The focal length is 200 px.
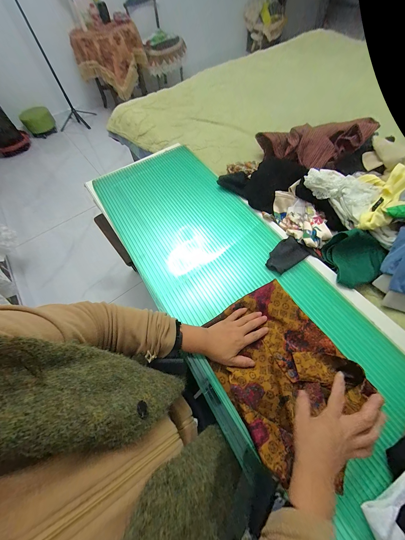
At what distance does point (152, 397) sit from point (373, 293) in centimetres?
58.6

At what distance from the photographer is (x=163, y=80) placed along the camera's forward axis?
197.1 cm

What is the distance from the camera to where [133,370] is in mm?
276

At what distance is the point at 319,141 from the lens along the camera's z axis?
2.301ft

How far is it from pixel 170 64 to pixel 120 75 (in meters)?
0.633

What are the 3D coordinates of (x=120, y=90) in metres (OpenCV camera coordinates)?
(-0.696, -1.530, 1.703)

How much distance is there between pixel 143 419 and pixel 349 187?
28.96 inches

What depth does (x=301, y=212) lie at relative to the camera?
0.616 meters

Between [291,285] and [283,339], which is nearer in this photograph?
[283,339]

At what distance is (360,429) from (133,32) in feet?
7.469

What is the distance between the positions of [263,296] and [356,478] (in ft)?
1.181

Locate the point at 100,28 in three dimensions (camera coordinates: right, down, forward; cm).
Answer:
(-57.4, -136.3, 112.6)

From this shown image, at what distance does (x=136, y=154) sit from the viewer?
1133 mm

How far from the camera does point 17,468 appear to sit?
0.454 feet

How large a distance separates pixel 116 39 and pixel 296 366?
2.016m

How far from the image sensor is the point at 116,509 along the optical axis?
0.537ft

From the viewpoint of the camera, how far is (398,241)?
0.497 meters

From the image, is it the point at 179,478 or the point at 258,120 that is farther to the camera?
the point at 258,120

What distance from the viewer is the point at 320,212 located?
2.034 ft

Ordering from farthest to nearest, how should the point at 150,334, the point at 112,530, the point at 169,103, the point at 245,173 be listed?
the point at 169,103
the point at 245,173
the point at 150,334
the point at 112,530

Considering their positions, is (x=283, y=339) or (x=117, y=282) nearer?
(x=283, y=339)

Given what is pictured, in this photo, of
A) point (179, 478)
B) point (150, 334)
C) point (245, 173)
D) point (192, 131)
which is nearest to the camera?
point (179, 478)

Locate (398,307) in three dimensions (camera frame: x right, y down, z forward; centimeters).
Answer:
(48.4, 9.3, 49.3)
